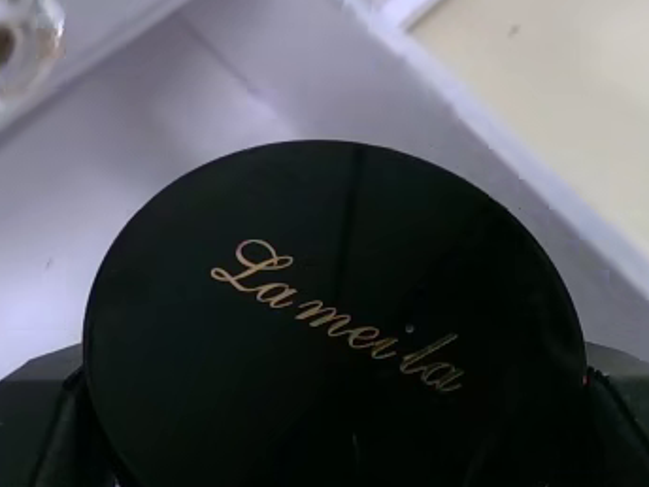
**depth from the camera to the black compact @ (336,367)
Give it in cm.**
about 7.5 cm

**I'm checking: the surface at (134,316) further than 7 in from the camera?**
no

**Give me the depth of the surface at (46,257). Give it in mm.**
about 130 mm

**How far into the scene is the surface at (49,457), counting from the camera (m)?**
about 0.065 m

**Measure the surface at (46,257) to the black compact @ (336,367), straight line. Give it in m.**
about 0.075 m

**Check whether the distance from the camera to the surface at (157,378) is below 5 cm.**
no

